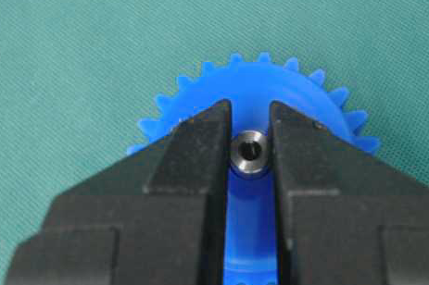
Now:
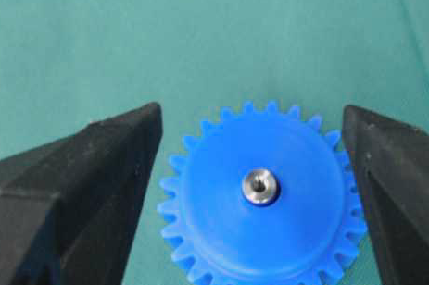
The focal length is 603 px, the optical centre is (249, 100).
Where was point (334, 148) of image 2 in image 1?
[340, 106]
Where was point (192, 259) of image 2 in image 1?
hidden
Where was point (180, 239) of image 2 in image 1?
hidden
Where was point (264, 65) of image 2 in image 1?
[256, 15]
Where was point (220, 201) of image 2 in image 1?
hidden
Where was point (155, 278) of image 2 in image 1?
hidden
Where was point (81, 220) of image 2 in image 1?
on the gripper
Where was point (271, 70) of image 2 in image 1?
[264, 21]
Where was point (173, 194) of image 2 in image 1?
hidden
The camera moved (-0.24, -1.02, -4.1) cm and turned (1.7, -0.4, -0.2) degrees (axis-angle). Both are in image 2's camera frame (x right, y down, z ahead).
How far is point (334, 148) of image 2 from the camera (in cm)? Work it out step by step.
Match in image 1: (340, 106)
Lens distortion: small
Corrected for the turn = (340, 106) rotated by (-1.7, 0.4, 0.2) degrees = (344, 124)
Shift in y = 124 - 148 = -24 px
Pixels from centre = 124 - 100 = 24 px
Depth = (focal length × move down - pixels from centre × move ahead) / shift = (603 × (-1.02) - 24 × (-4.1)) / (-24) = (-615.06 - (-98.4)) / (-24) = -516.66 / (-24) = 21.5 cm
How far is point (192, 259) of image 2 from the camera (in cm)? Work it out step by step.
Match in image 1: hidden, so can't triangulate
Depth ≈ 21.6 cm
